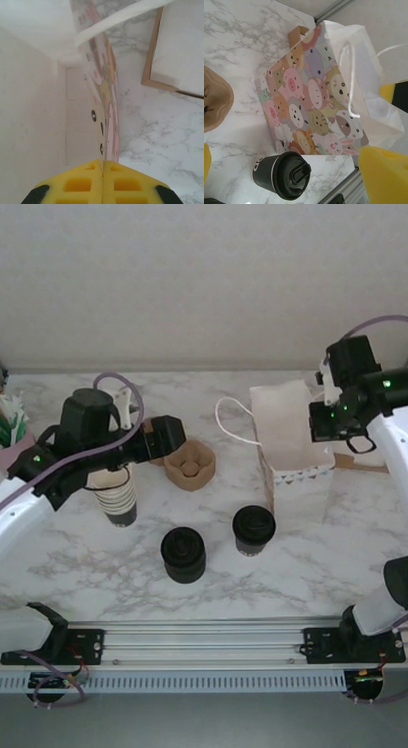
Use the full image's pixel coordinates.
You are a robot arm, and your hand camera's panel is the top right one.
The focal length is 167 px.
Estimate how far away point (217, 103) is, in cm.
30.8
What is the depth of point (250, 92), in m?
0.44
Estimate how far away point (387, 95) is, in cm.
29.0
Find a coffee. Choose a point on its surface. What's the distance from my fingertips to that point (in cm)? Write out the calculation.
Where the fingertips would meet: pixel (285, 153), depth: about 9.5 cm
Coffee: pixel (281, 174), depth: about 30.2 cm
Forward = object depth - fingertip depth = 30.2 - 9.5 = 20.7 cm
Right of the fingertips: about -0.4 cm
Down from the fingertips: about 10.4 cm
Distance = sqrt(forward^2 + right^2 + down^2) = sqrt(20.7^2 + (-0.4)^2 + 10.4^2) = 23.2 cm
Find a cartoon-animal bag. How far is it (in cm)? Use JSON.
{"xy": [312, 104], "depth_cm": 29.1}
